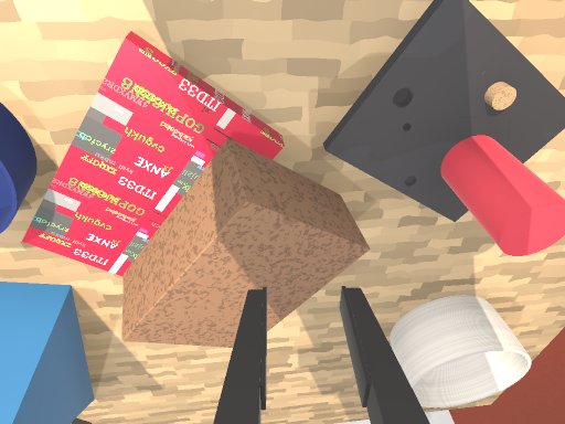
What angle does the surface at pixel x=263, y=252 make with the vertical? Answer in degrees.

78 deg.

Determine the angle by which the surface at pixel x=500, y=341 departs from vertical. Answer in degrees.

1 deg.

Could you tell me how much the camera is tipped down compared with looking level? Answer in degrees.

50 deg.

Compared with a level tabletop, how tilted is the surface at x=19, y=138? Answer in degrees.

85 deg.

